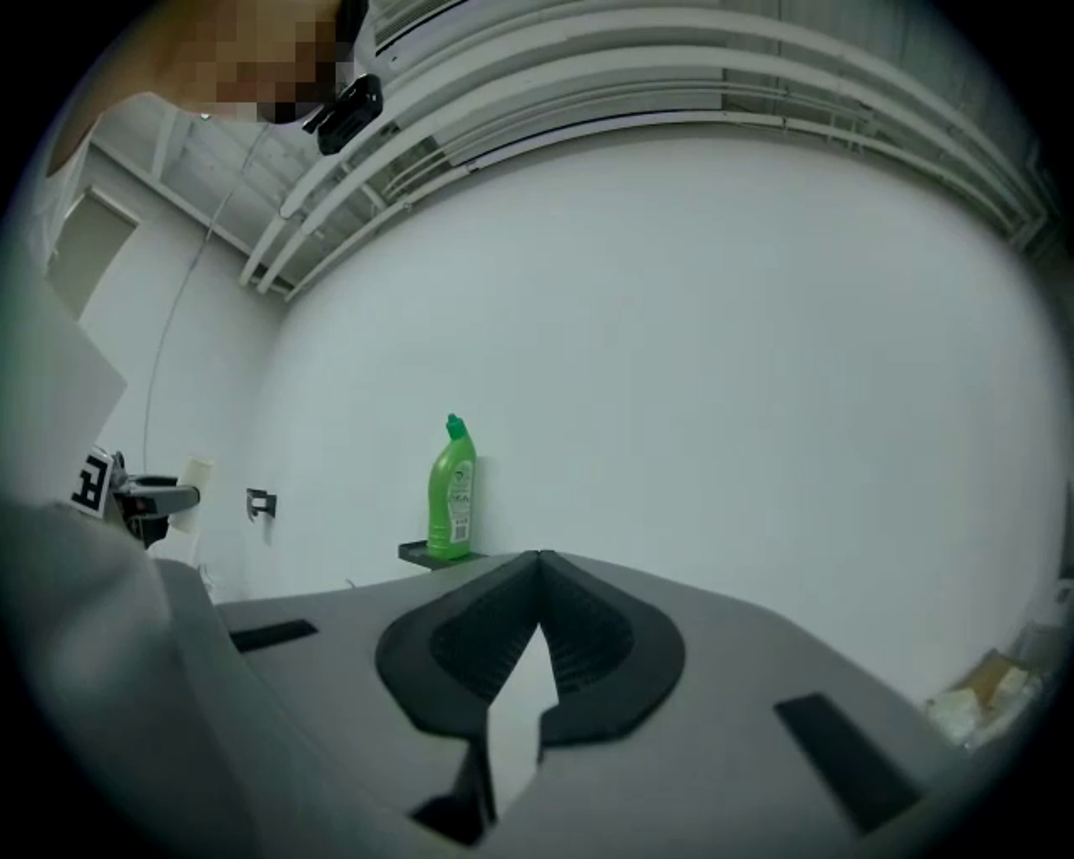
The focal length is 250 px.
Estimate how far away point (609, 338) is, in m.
0.432
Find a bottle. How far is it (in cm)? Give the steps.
Position in the image: (450, 487)
Edges: (428, 486), (472, 488)
Apparent span = sqrt((472 - 428)^2 + (488 - 486)^2) = 44 px
True span ≈ 7.1 cm
Distance from the camera = focal length * true span / apparent span = 250 * 7.1 / 44 = 40.3 cm
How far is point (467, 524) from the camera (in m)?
0.403
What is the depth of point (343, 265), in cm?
119.6
